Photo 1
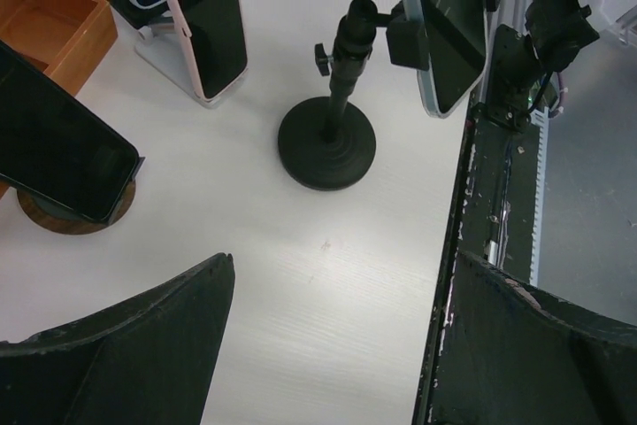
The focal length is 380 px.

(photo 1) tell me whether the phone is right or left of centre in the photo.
Left
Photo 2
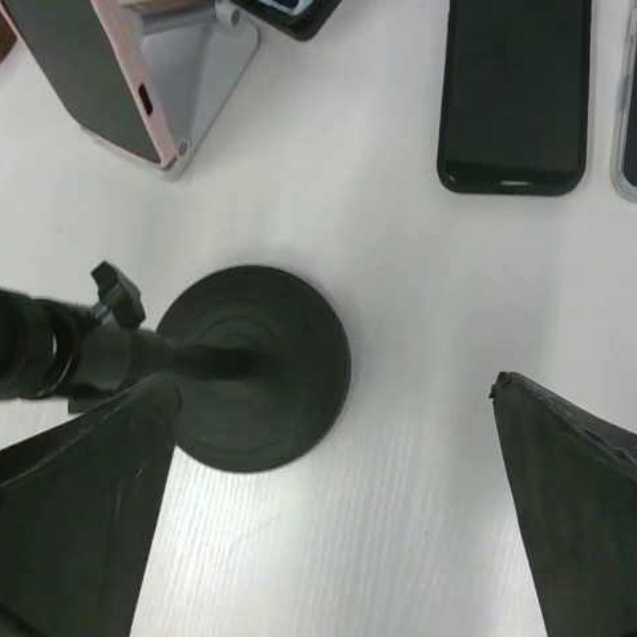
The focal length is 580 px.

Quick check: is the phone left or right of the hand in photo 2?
Right
